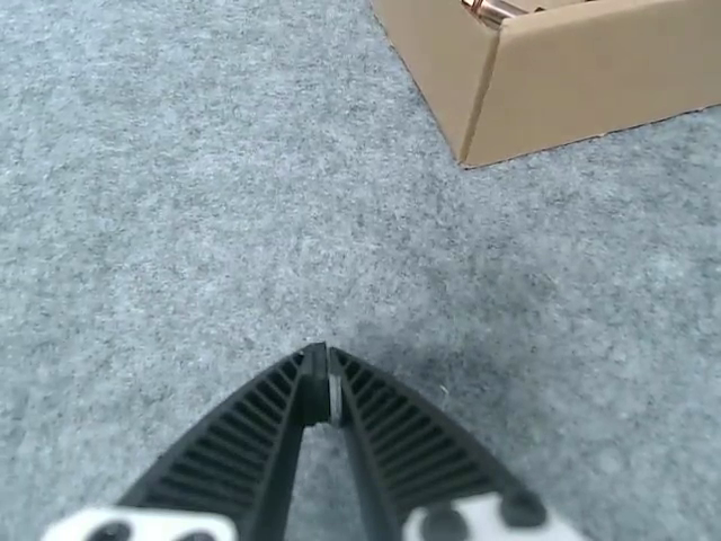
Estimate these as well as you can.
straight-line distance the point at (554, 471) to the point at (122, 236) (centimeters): 17.6
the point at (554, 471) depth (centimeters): 16.2
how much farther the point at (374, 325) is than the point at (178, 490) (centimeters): 10.2
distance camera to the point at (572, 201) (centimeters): 21.1
